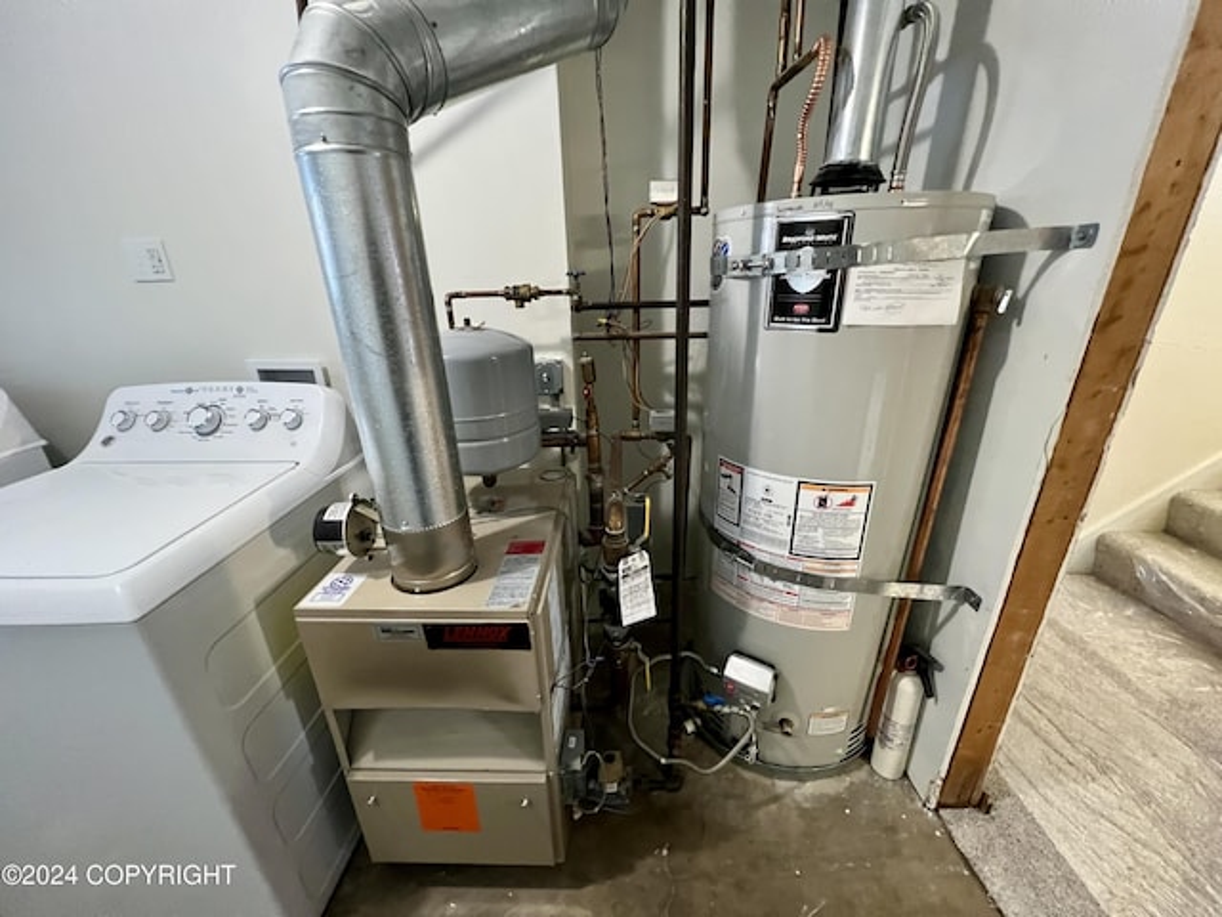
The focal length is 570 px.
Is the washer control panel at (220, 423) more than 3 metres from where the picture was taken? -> No
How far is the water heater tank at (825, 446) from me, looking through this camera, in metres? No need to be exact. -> About 1.29 metres
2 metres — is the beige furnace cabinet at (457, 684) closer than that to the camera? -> Yes
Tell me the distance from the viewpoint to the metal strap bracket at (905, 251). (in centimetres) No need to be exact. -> About 112 centimetres
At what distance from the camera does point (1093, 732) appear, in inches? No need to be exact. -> About 70 inches
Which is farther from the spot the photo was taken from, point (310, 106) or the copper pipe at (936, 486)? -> The copper pipe at (936, 486)
